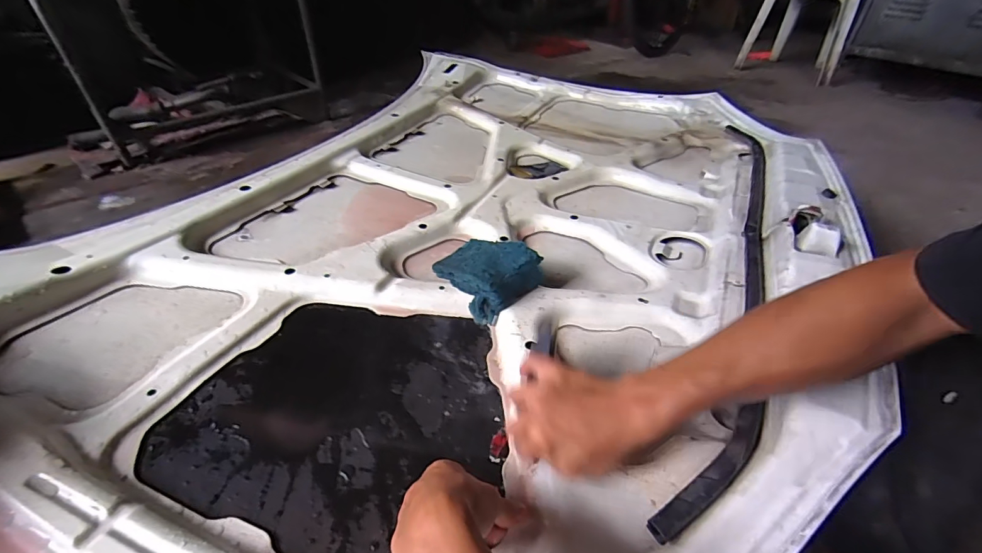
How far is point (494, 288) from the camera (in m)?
0.530
